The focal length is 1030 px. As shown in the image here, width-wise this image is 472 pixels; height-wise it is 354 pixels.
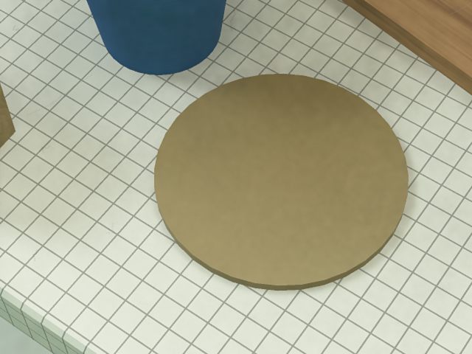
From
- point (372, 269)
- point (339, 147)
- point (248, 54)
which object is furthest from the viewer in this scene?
point (248, 54)

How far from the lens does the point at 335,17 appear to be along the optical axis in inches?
17.51

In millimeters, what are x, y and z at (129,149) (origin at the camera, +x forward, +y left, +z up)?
(407, 42, 11)

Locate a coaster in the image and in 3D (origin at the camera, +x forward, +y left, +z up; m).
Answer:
[281, 181], at (0.393, -0.017, -0.002)

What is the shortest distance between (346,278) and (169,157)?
3.29 inches

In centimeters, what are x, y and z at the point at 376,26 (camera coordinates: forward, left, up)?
(44.2, -6.0, 6.4)

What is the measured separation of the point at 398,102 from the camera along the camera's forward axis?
1.374ft

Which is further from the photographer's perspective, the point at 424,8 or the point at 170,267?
the point at 424,8

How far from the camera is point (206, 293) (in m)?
0.372

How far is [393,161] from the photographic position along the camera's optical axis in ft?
1.305

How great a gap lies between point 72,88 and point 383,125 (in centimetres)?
12.8

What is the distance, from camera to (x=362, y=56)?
0.433 metres

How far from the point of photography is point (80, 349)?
362 millimetres

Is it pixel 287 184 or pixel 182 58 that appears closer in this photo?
pixel 287 184

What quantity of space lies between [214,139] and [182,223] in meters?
0.040

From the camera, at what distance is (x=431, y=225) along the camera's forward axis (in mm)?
387

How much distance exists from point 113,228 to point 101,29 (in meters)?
0.085

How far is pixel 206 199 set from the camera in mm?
389
